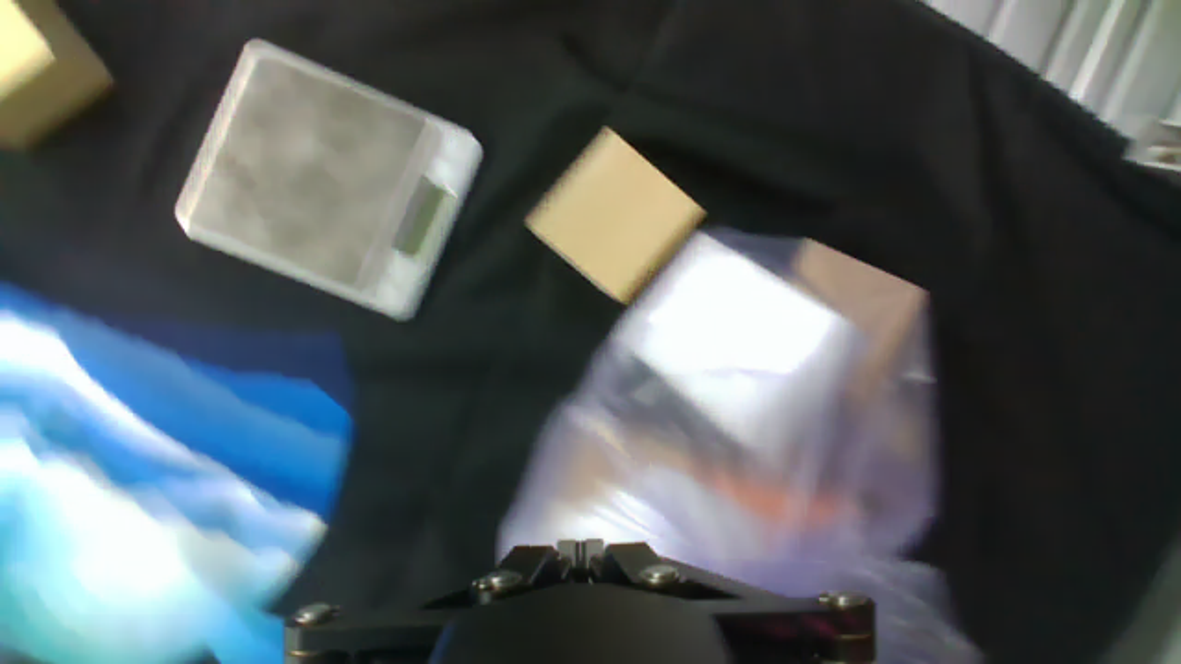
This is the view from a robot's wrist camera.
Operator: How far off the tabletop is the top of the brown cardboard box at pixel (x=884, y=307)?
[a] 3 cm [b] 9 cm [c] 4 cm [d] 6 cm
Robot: [b]
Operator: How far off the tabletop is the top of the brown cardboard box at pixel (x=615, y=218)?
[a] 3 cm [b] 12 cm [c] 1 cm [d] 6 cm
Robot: [d]
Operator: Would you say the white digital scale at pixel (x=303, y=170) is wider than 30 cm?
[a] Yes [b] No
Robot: [b]
